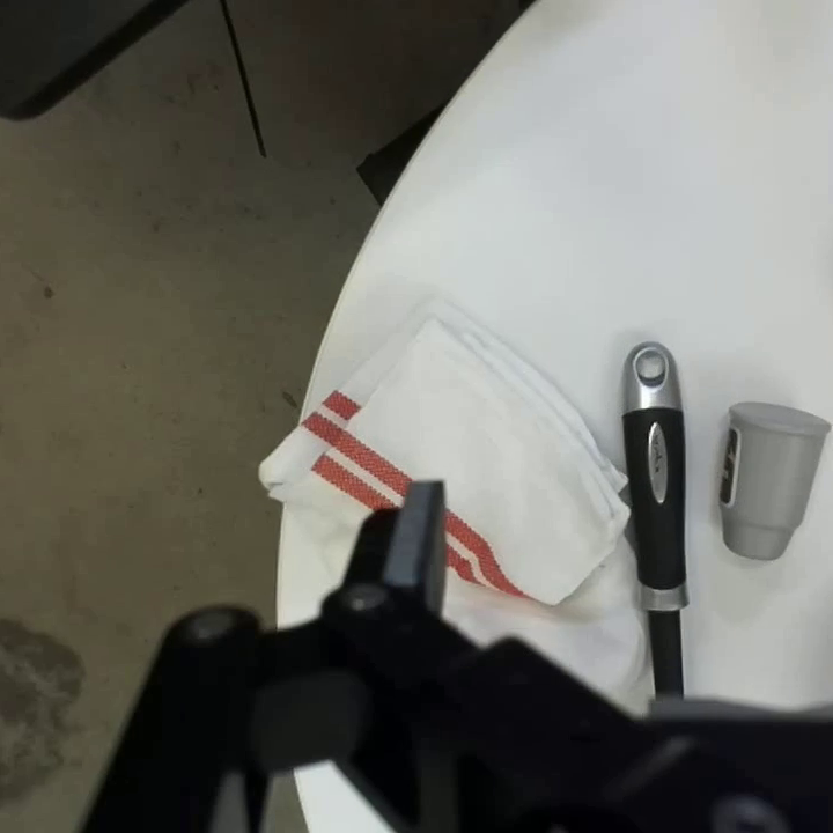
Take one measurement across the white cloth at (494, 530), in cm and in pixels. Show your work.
True span ~ 21.9 cm
Opposite edges: (345, 381), (639, 675)
Span in the image = sqrt((639 - 345)**2 + (675 - 381)**2) = 416 px
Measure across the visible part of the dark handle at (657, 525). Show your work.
True span ~ 9.0 cm
Opposite edges: (652, 408), (660, 589)
Span in the image = sqrt((660 - 652)**2 + (589 - 408)**2) = 181 px
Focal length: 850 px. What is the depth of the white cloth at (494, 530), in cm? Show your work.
Depth = focal length * true span / span in the image = 850 * 21.9 / 416 = 44.7 cm
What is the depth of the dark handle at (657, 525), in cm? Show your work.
Depth = focal length * true span / span in the image = 850 * 9.0 / 181 = 42.3 cm
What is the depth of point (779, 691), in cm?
45.7
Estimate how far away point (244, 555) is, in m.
1.354
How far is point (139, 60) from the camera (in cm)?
125.1
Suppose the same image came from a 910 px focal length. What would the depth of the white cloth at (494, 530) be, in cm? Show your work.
Depth = focal length * true span / span in the image = 910 * 21.9 / 416 = 47.9 cm
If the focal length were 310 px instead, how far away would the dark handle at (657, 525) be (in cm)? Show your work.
Depth = focal length * true span / span in the image = 310 * 9.0 / 181 = 15.4 cm
